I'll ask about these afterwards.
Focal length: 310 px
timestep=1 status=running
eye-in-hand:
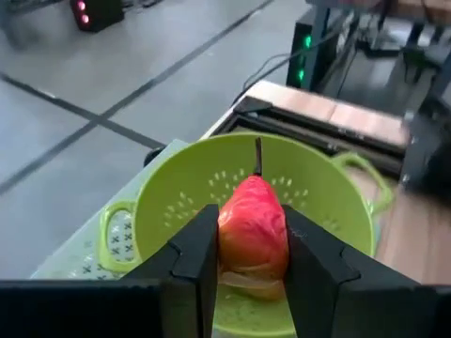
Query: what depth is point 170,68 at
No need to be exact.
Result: From the lens, point 170,68 is about 2.7m away.
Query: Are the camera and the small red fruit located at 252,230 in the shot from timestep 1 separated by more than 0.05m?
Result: yes
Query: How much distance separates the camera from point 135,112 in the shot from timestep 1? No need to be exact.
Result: The distance from the camera to point 135,112 in the shot from timestep 1 is 2.2m.
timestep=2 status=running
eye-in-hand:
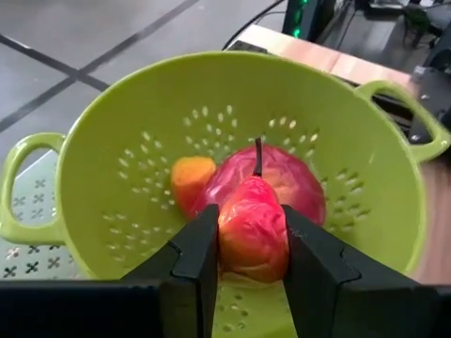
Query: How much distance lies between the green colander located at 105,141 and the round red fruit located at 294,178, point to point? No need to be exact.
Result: A straight line from the green colander located at 105,141 to the round red fruit located at 294,178 would be 0.1m long.
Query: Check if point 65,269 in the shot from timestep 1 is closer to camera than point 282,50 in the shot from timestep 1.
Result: yes
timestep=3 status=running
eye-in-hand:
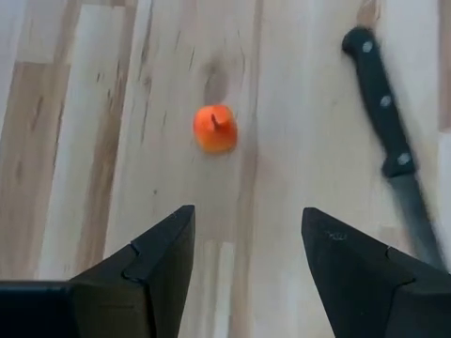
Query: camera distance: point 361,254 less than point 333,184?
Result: yes
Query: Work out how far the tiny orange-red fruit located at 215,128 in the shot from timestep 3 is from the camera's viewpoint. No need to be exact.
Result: Seen from the camera, the tiny orange-red fruit located at 215,128 in the shot from timestep 3 lies at a depth of 0.2m.
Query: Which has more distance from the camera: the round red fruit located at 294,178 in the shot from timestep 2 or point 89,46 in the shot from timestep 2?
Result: Of point 89,46 in the shot from timestep 2 and the round red fruit located at 294,178 in the shot from timestep 2, the more remote from the camera is point 89,46 in the shot from timestep 2.
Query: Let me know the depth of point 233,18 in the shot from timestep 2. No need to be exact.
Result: Point 233,18 in the shot from timestep 2 is at a depth of 2.6m.
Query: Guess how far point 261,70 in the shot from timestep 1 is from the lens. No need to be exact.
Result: Point 261,70 in the shot from timestep 1 is at a depth of 2.7m.
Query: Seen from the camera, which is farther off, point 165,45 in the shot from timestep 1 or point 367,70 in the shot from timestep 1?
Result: Between point 367,70 in the shot from timestep 1 and point 165,45 in the shot from timestep 1, the one that lies farther from the camera is point 165,45 in the shot from timestep 1.
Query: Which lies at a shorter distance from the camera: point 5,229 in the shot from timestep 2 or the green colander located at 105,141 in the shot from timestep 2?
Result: Of point 5,229 in the shot from timestep 2 and the green colander located at 105,141 in the shot from timestep 2, the shallower in depth is point 5,229 in the shot from timestep 2.
